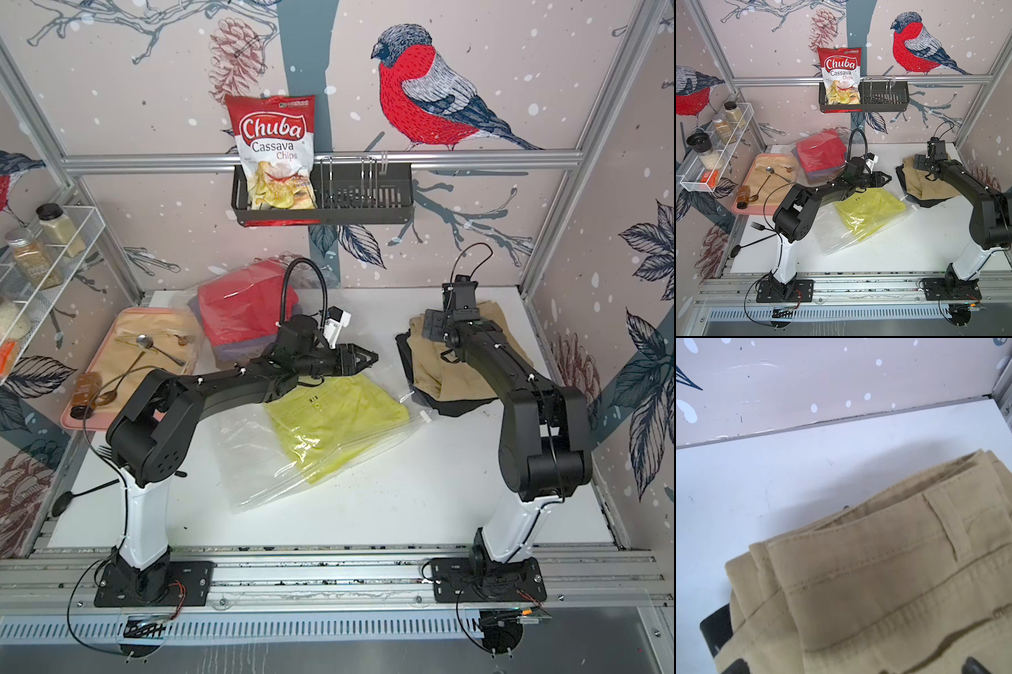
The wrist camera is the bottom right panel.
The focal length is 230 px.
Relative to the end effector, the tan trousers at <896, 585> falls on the right.
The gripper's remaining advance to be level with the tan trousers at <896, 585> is 6 cm.
